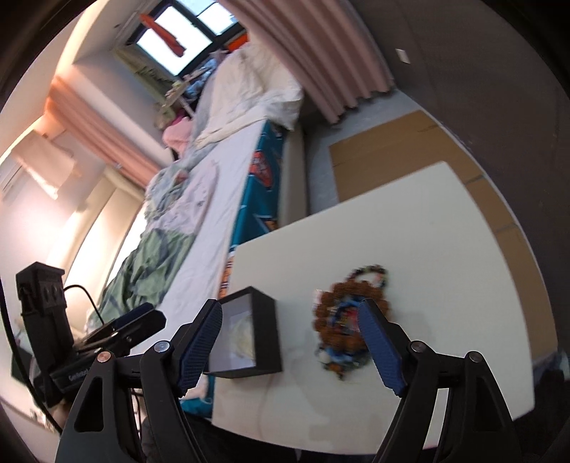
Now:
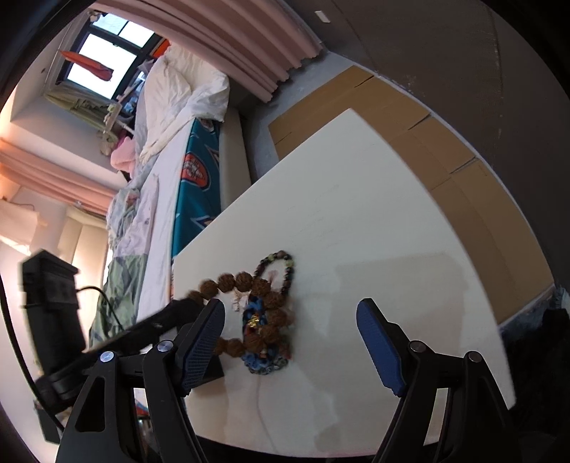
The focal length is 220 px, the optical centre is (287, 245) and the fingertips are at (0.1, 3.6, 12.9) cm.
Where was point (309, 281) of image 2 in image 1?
[400, 297]
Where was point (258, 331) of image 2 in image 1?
[347, 330]
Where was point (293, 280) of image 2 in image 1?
[384, 292]
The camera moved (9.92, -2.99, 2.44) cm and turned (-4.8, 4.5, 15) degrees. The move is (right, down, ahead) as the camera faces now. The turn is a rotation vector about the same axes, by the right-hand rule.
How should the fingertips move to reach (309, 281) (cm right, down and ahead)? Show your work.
Same point in image 1: (400, 297)
Lens distortion: too large to triangulate
Depth ≈ 21.5 cm
Right of the camera = (x - centre x) * depth / focal length = (309 - 287) * 21.5 / 220 = 2.1 cm
Down from the camera = (y - centre y) * depth / focal length = (281 - 245) * 21.5 / 220 = 3.5 cm
From the fingertips = (right, down, depth) - fingertips = (2.1, 3.5, 21.5) - (0.1, 3.6, 12.9) = (2.0, -0.1, 8.6) cm
Between the fingers? no
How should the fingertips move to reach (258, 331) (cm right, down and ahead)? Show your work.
Same point in image 1: (347, 330)
Lens distortion: too large to triangulate
Depth ≈ 19.3 cm
Right of the camera ≈ -2.8 cm
Down from the camera ≈ 8.0 cm
From the fingertips = (right, down, depth) - fingertips = (-2.8, 8.0, 19.3) - (0.1, 3.6, 12.9) = (-2.9, 4.4, 6.4) cm
Between the fingers? no
